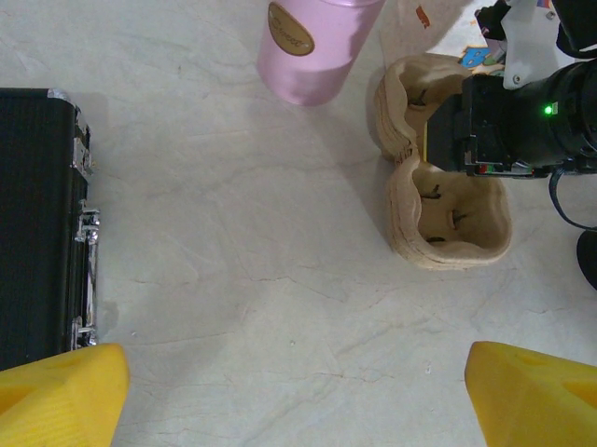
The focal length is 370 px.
**Question:** Does the black case at (x=37, y=223) appear on the left or right relative to the tool tip?
**Answer:** Left.

**Question:** how far forward must the claw go to be level with the black case at (x=37, y=223)
**Answer:** 16.2cm.

